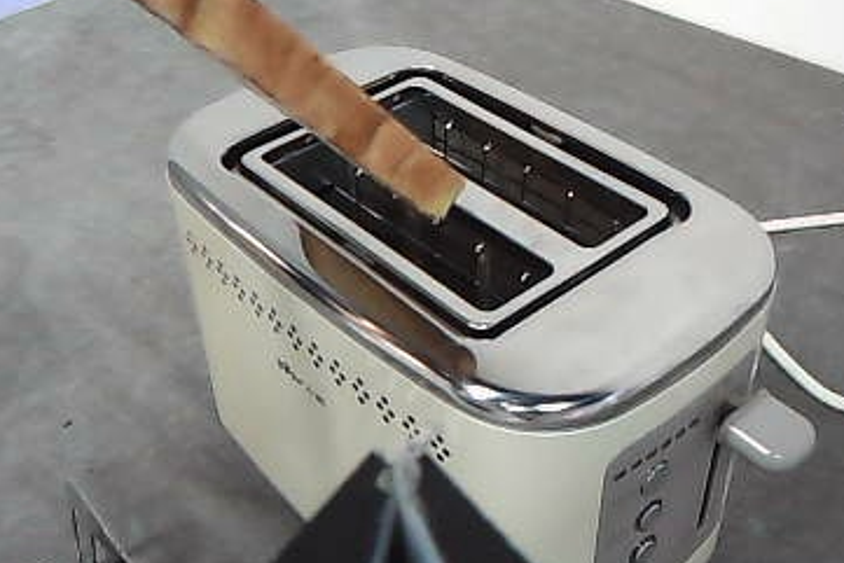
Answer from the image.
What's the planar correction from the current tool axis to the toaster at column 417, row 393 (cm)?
0.3 cm right; 9.2 cm down

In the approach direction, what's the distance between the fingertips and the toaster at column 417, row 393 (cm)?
19.7 cm

